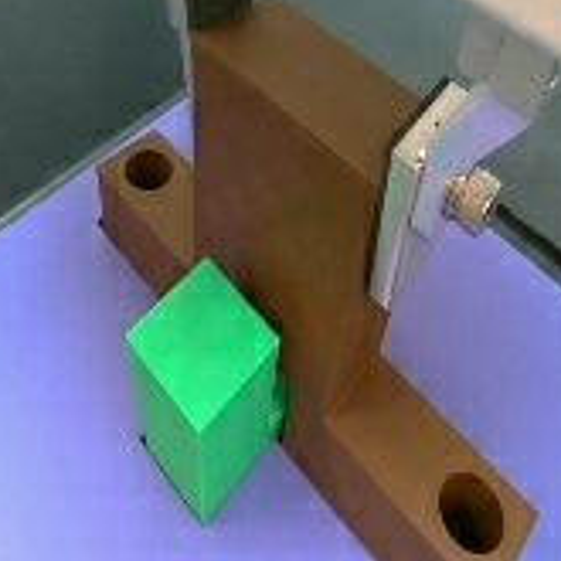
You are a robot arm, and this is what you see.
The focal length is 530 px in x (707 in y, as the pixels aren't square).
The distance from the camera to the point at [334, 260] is 5.2 inches.
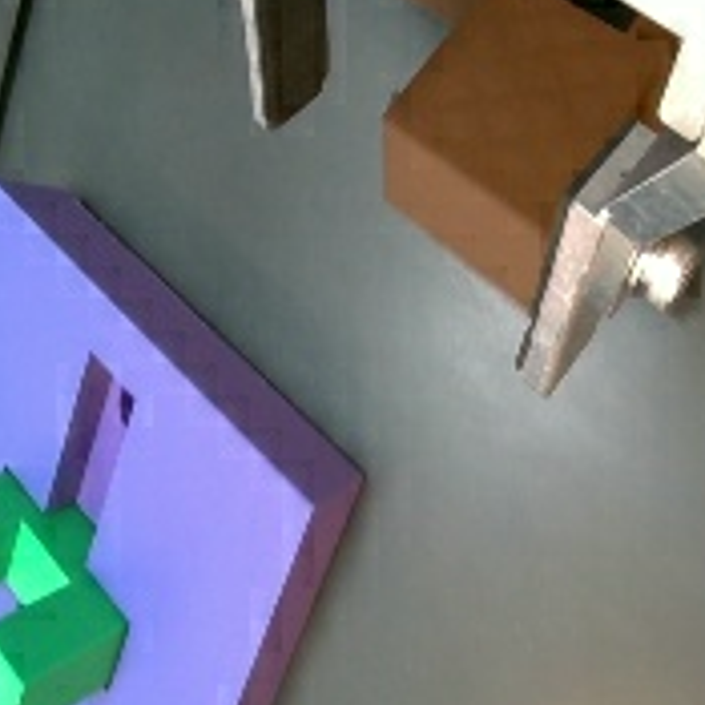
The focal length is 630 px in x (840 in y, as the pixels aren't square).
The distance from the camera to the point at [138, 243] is 14.4 inches.
